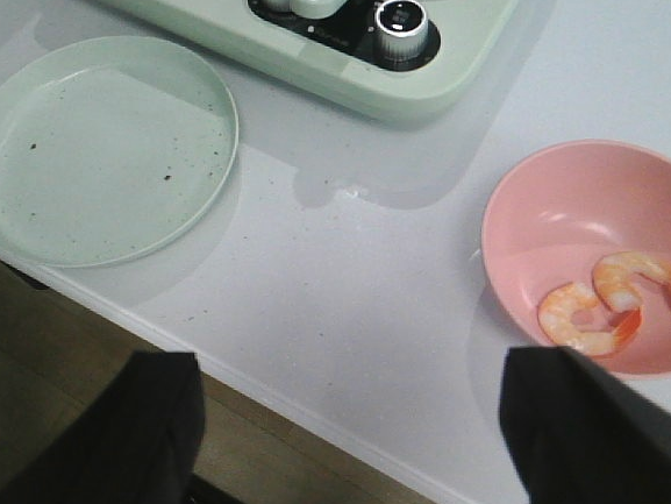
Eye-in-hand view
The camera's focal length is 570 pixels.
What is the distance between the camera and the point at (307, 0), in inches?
Somewhere near 12.6 inches.
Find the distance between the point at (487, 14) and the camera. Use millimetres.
About 366 millimetres from the camera.
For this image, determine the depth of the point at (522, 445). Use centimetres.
Roughly 10.1 centimetres from the viewpoint.
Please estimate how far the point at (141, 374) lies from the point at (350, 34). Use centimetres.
About 31.0 centimetres, straight-line.
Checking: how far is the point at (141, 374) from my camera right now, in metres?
It's roughly 0.098 metres from the lens.
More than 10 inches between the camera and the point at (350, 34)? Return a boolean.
True
